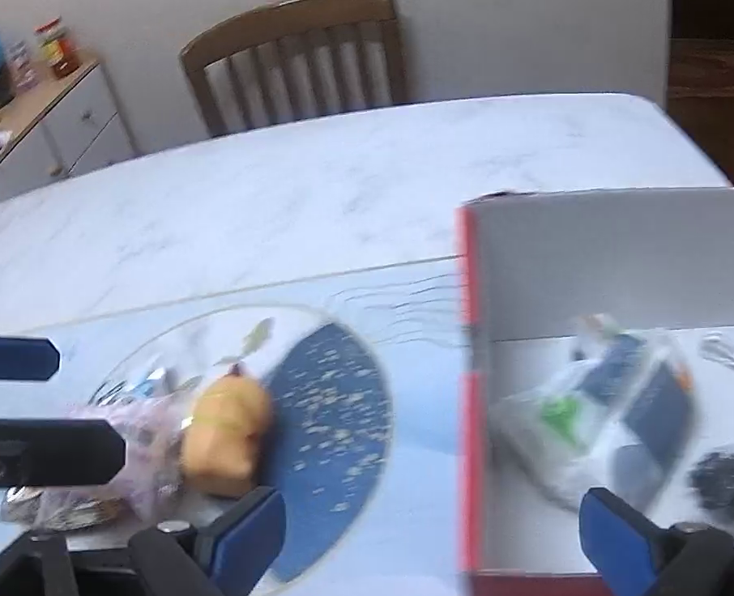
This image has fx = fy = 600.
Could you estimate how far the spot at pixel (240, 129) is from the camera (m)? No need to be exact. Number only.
1.29
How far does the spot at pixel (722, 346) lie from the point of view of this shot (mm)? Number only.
343
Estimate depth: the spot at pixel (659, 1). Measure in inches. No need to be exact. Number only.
44
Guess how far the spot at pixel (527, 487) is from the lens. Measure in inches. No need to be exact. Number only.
12
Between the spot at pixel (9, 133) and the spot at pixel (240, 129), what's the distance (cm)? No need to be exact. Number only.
52
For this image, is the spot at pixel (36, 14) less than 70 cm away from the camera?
no
